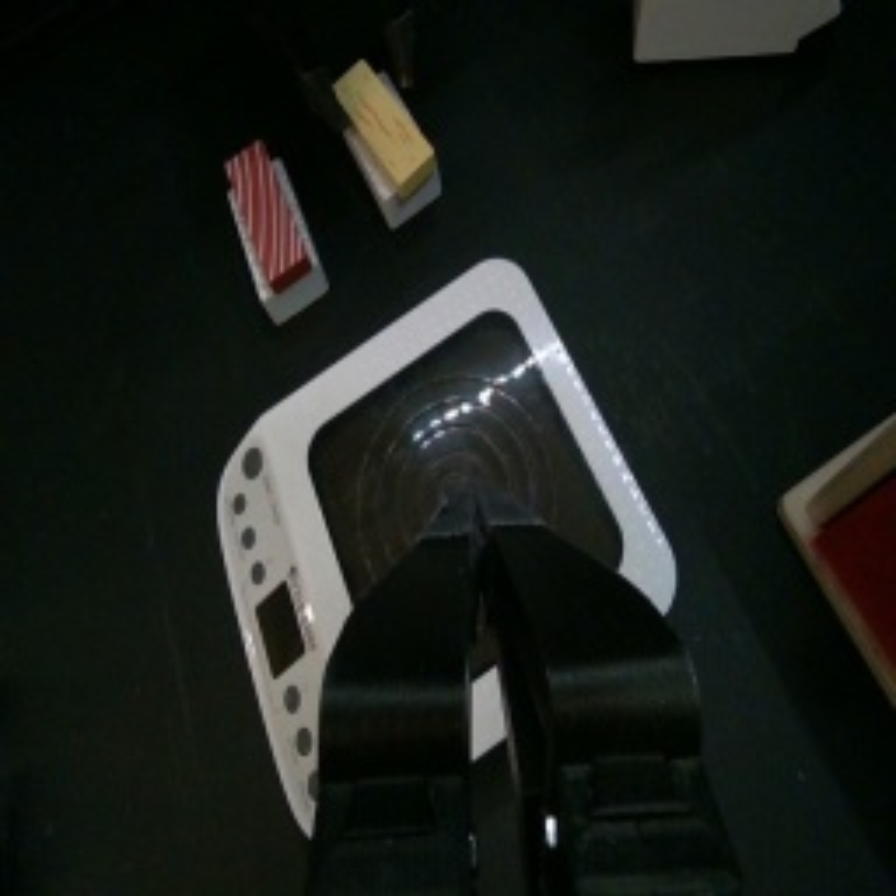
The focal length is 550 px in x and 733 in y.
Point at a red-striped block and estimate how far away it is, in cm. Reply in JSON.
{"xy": [281, 253], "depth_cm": 31.7}
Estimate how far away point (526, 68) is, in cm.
36.3
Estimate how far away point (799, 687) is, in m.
0.228
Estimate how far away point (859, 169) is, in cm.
29.3
